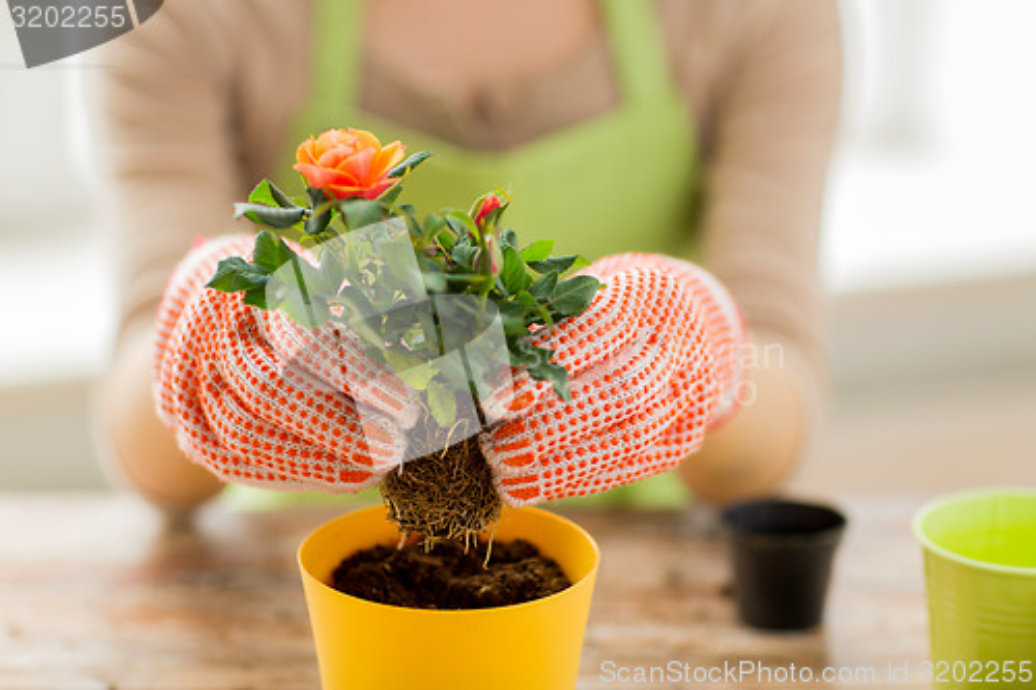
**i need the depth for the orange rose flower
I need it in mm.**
About 623 millimeters

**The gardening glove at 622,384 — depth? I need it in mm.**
About 677 millimeters

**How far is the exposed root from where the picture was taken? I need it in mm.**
About 684 millimeters

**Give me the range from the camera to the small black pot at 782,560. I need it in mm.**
About 870 millimeters

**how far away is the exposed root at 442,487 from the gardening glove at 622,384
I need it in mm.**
About 87 millimeters

